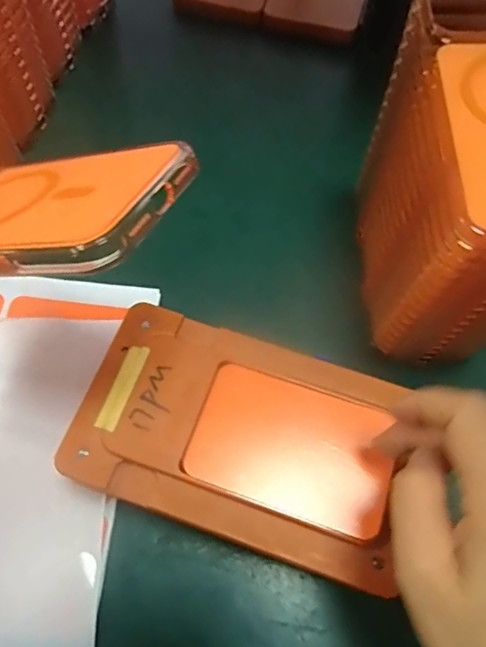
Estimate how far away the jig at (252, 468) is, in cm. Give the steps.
Edge pixels: (54, 461), (397, 590)
Real span ≈ 21.2 cm
Span in the image = √((397 − 54)² + (590 − 461)²) = 366 px
Focal length ≈ 510 px
Distance from the camera = focal length × real span / span in the image = 510 × 21.2 / 366 = 29.5 cm
